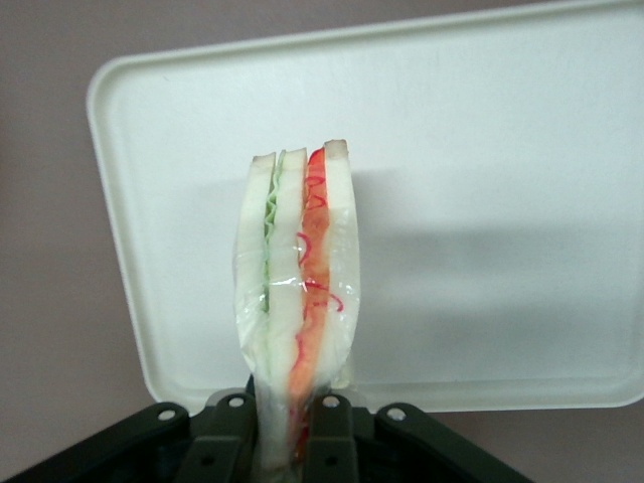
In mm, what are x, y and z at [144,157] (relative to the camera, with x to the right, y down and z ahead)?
(-128, -64, 276)

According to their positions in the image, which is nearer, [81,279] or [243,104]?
[243,104]

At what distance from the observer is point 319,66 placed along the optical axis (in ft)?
0.83

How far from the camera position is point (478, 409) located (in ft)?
0.96

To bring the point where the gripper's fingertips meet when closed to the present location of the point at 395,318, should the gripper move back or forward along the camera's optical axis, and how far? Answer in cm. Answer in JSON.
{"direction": "forward", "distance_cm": 12.0}

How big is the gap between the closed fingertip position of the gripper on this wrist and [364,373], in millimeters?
146

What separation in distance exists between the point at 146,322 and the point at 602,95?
354 millimetres

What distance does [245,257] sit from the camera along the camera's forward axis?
0.15m

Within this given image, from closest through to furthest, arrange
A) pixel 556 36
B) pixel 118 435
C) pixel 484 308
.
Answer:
pixel 118 435, pixel 556 36, pixel 484 308

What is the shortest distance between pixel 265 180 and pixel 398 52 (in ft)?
0.45

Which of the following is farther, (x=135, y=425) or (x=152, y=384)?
(x=152, y=384)

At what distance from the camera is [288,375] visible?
126mm

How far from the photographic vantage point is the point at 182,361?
1.022ft

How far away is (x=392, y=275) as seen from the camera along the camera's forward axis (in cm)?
27.6

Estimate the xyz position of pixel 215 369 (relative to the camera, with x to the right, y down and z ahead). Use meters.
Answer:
(-0.087, 0.098, 0.310)

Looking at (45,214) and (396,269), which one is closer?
(396,269)

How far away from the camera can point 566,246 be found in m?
0.26

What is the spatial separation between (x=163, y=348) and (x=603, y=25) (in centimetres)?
37.2

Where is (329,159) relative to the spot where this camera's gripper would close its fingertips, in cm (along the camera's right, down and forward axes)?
(1.4, -9.3, 1.9)

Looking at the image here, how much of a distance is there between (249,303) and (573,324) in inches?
9.72

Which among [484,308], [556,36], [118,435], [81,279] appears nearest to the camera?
[118,435]

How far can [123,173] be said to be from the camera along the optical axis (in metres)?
0.28

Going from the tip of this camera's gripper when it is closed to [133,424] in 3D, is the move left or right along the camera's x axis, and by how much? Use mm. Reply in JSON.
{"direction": "left", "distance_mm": 40}

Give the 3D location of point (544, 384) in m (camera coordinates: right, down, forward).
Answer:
(0.163, 0.102, 0.287)

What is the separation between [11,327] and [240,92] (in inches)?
10.71

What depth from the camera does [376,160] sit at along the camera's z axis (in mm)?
261

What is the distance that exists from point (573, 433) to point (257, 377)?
0.940 feet
